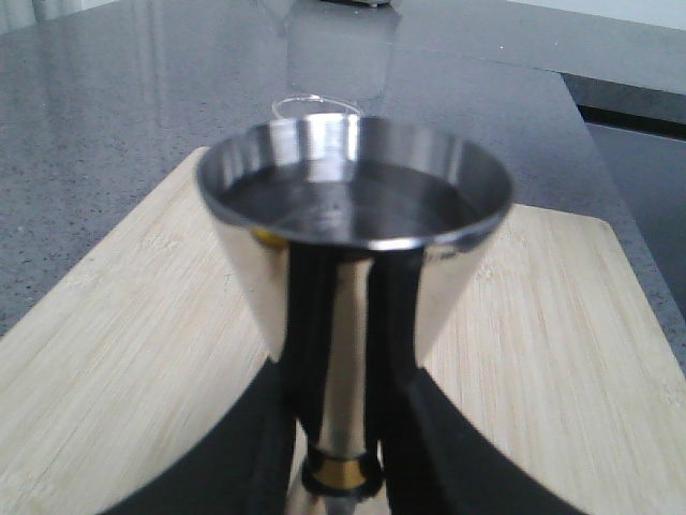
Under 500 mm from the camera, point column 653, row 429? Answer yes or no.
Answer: Yes
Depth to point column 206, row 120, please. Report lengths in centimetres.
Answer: About 45.0 cm.
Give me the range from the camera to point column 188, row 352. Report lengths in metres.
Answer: It's about 0.213 m away.
